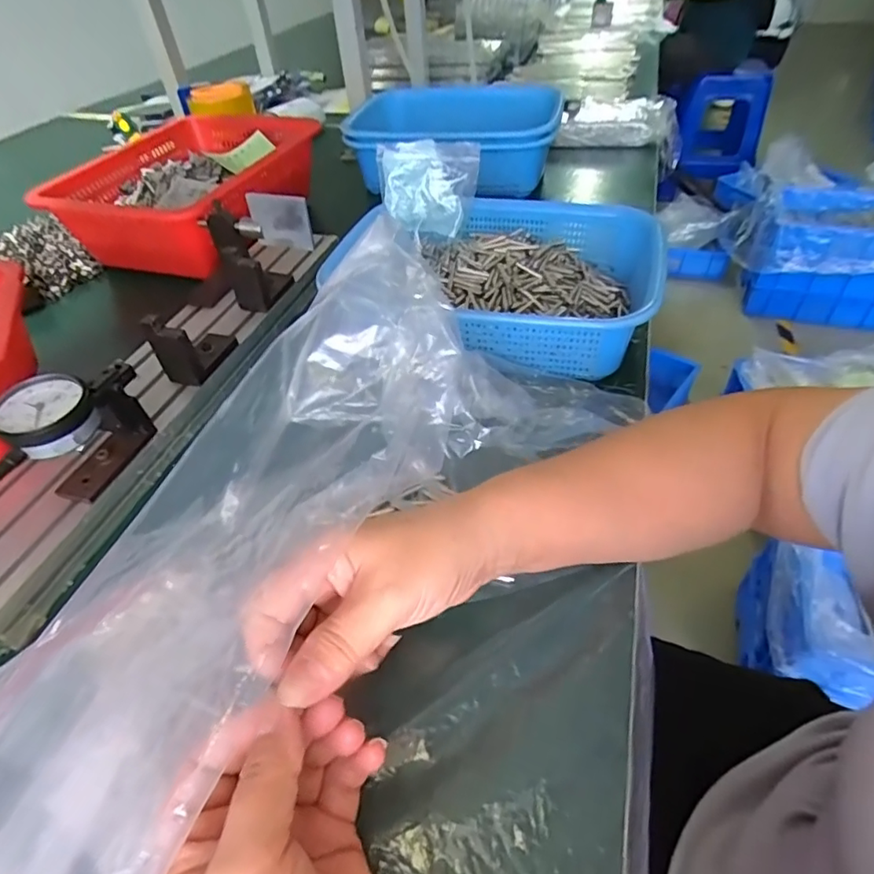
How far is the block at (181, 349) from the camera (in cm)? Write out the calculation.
Edge pixels: (141, 322), (237, 346)
Real span ~ 8.2 cm
Span in pixels = sqrt((237 - 141)**2 + (346 - 322)**2) = 99 px
Focal length ~ 540 px
Distance from the camera = focal length * real span / span in pixels = 540 * 8.2 / 99 = 44.7 cm
